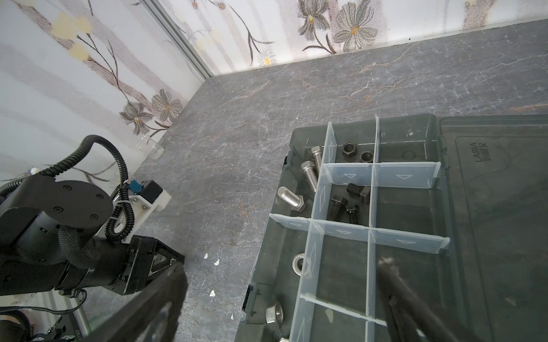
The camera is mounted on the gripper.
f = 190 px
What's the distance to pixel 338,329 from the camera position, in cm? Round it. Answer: 21 cm.
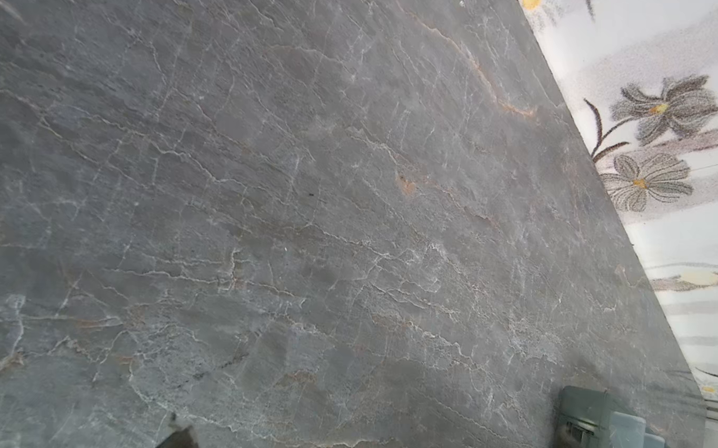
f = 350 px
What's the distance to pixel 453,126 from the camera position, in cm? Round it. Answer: 30 cm.
